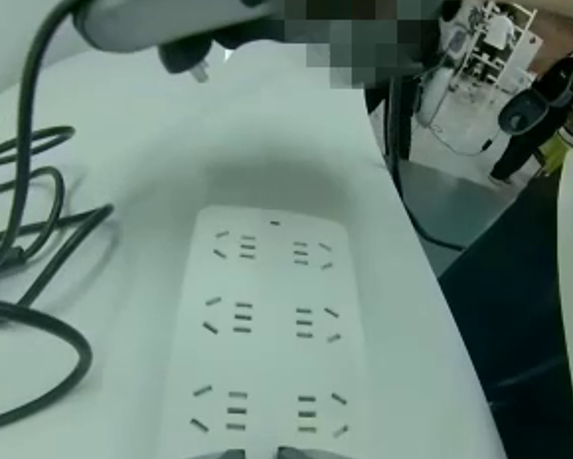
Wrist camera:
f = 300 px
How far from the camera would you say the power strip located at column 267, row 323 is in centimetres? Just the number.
14.4

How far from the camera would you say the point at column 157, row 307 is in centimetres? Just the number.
14.8

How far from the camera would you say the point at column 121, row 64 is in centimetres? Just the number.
39.7

